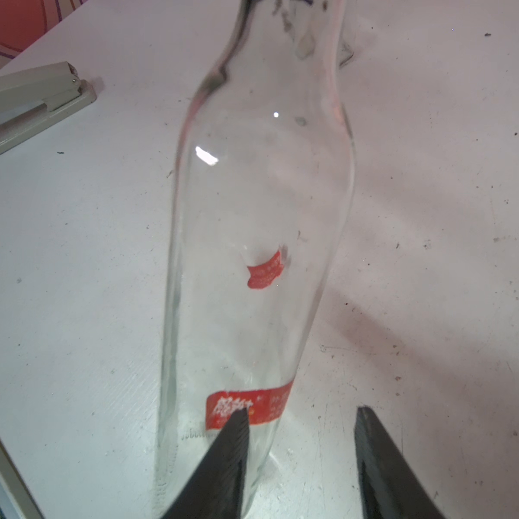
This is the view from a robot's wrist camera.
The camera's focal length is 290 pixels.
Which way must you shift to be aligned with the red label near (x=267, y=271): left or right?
left
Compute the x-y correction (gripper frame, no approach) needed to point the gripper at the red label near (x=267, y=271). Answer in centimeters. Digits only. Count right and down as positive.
(-3.2, 2.9)
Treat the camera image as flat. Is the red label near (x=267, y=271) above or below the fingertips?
above
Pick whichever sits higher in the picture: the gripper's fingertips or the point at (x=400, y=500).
the gripper's fingertips
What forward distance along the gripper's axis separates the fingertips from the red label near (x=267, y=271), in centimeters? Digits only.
15.1
